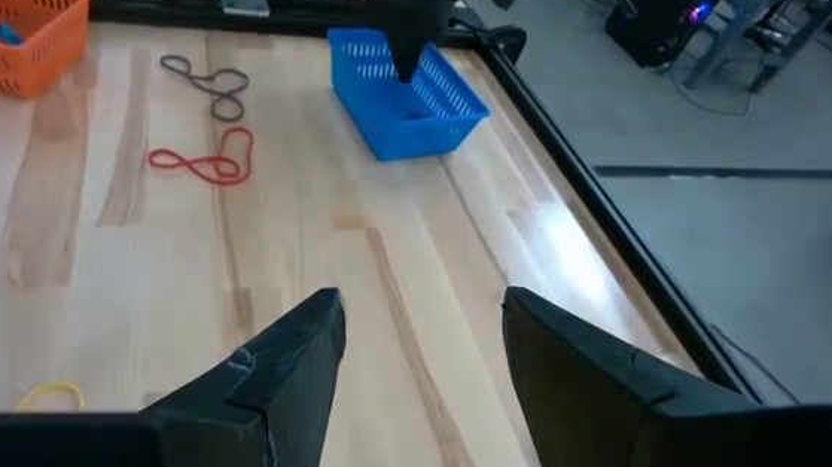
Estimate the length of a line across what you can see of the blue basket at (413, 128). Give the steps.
True size ≈ 15.5 cm
Opposite edges: (362, 29), (444, 152)
Apparent size = √((444 - 362)² + (152 - 29)²) = 148 px
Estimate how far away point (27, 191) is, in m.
0.346
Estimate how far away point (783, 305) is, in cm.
179.2
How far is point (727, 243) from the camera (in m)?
1.958
